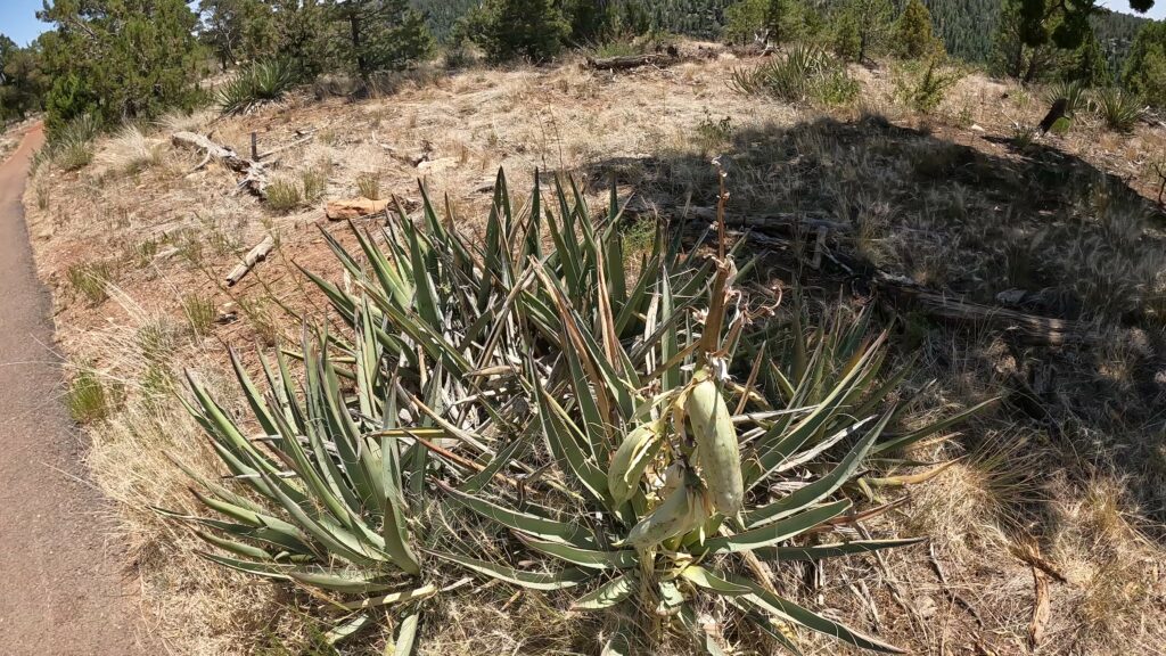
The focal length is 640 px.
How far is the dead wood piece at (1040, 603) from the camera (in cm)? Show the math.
Endpoints: (1037, 567), (1033, 650)
Actual size ≈ 28.7 cm
Apparent size = √((1037 - 1033)² + (650 - 567)²) = 83 px
Depth = focal length · actual size / apparent size = 640 · 28.7 / 83 = 221.3 cm
